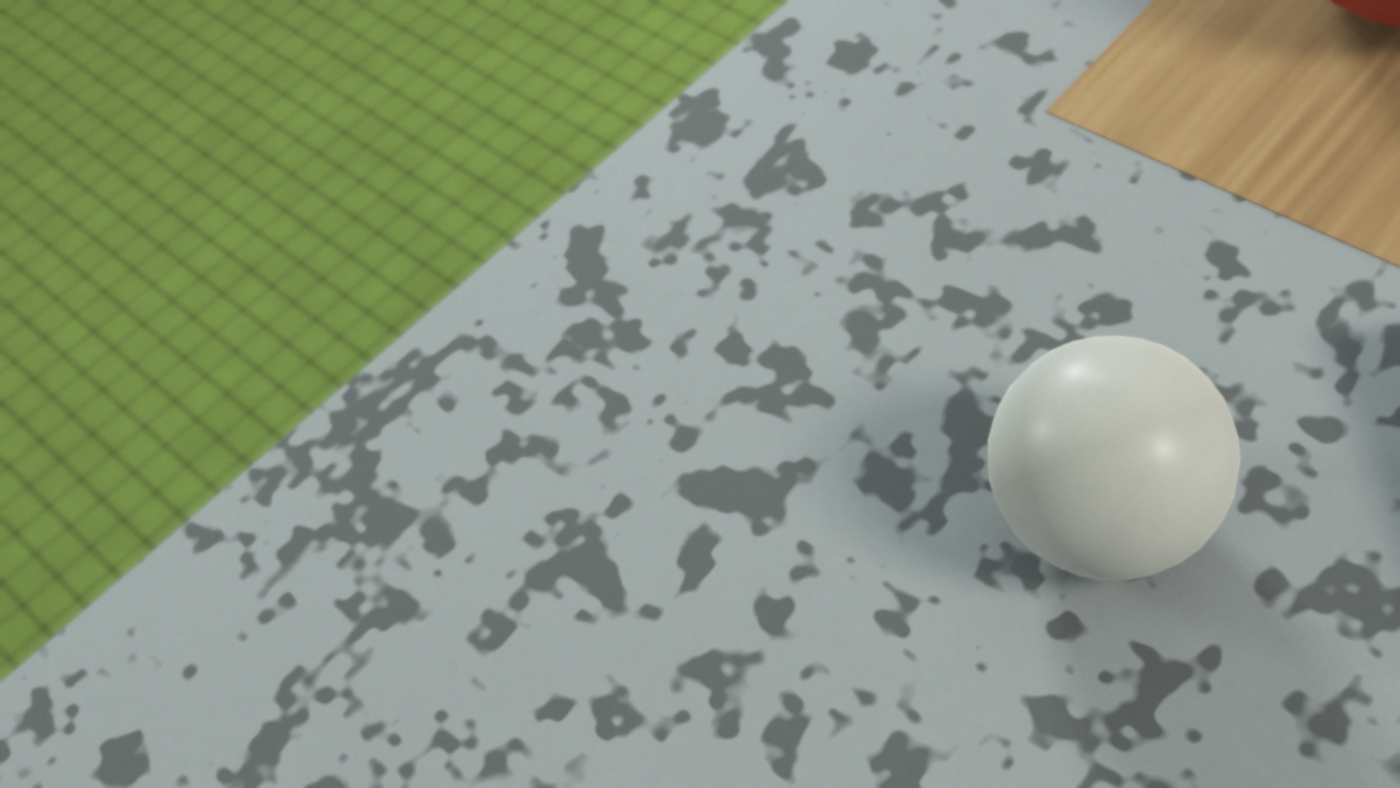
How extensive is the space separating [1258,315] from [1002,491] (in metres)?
0.075

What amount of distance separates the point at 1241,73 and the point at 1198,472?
126mm

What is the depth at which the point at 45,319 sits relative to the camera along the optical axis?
66.79 inches

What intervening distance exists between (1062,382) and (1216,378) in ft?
0.182

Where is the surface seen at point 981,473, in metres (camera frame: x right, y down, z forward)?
(0.050, 0.014, 0.290)

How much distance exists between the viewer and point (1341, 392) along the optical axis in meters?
0.287

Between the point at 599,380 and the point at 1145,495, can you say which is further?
the point at 599,380

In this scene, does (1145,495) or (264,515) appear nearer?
(1145,495)

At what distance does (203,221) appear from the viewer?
1.745m

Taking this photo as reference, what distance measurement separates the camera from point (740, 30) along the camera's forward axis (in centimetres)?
177.7

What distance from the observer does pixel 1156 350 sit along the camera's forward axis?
255mm

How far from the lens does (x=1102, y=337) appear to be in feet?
0.853

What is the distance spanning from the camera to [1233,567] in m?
0.270

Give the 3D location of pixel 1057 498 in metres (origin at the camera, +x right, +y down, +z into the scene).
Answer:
(0.055, 0.016, 0.249)

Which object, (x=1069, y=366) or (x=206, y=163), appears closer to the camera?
(x=1069, y=366)

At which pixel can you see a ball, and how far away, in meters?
[1113, 457], 0.244 meters

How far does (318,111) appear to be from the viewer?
71.71 inches
